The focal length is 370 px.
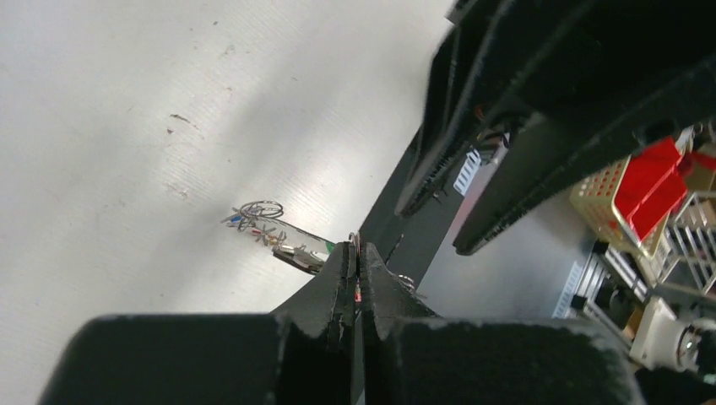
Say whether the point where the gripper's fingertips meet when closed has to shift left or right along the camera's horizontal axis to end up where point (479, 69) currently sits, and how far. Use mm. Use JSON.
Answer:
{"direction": "right", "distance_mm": 40}

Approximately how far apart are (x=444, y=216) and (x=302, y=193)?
22.5 cm

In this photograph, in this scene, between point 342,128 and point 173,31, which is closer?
point 173,31

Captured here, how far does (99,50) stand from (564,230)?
2.490ft

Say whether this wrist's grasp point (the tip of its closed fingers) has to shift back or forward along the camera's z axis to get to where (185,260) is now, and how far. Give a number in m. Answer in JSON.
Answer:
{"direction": "forward", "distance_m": 0.217}

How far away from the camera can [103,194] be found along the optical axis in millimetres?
330

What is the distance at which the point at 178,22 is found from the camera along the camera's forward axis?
360 mm

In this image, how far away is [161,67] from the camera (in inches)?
13.90

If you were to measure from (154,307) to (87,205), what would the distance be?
0.366ft

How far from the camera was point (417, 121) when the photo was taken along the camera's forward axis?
20.12 inches

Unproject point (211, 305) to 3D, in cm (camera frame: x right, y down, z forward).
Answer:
(-15.8, 10.4, 38.0)

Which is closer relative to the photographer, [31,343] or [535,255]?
[31,343]

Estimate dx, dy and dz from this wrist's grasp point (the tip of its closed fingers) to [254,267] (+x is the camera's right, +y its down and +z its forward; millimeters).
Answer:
(-118, 50, 254)

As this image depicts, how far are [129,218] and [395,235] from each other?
0.31 m

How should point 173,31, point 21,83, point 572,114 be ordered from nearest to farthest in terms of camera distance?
point 572,114 < point 21,83 < point 173,31

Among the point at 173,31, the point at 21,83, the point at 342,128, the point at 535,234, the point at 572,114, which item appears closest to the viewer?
the point at 572,114

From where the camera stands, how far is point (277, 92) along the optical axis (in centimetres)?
41.2

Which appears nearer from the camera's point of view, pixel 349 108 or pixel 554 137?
pixel 554 137

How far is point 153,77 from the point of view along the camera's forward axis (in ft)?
1.15

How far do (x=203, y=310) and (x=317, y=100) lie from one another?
0.26m

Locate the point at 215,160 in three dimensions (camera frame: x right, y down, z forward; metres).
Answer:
(-0.153, -0.046, 0.381)

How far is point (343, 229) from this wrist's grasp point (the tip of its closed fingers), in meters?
0.31

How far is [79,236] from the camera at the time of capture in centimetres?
32.0

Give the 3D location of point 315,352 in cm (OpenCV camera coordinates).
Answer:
(-0.6, 1.8, 4.5)

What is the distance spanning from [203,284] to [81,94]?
20.7 cm

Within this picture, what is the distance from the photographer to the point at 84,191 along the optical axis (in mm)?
322

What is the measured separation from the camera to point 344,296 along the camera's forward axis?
9.1cm
